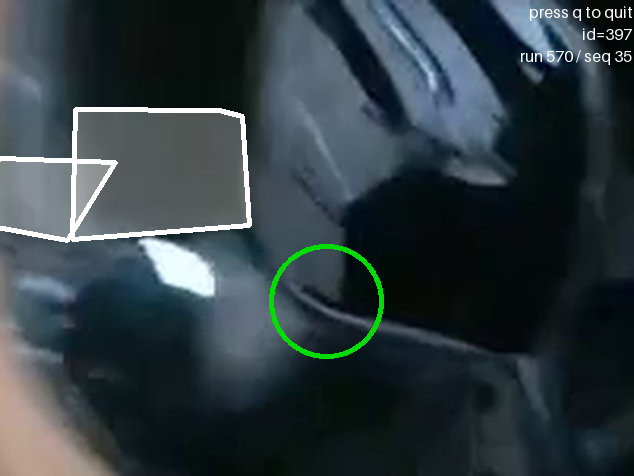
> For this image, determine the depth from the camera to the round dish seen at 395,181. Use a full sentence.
The range from the camera to the round dish seen at 395,181 is 4.8in.
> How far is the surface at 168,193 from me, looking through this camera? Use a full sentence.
From the lens, the surface at 168,193 is about 5.2in away.
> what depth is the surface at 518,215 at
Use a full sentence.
The surface at 518,215 is at a depth of 4.6in.
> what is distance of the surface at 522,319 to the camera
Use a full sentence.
Along the camera's viewing axis, the surface at 522,319 is 4.5in out.
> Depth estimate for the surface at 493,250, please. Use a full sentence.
The scene depth at the surface at 493,250 is 4.6in.
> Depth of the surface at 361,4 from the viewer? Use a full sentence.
From where the picture was taken, the surface at 361,4 is about 4.8in away.
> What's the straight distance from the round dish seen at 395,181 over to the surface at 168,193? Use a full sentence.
Taking depth into account, the round dish seen at 395,181 and the surface at 168,193 are 1.1in apart.
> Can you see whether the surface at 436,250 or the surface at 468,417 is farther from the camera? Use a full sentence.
For the surface at 436,250 versus the surface at 468,417, the deeper object is the surface at 436,250.
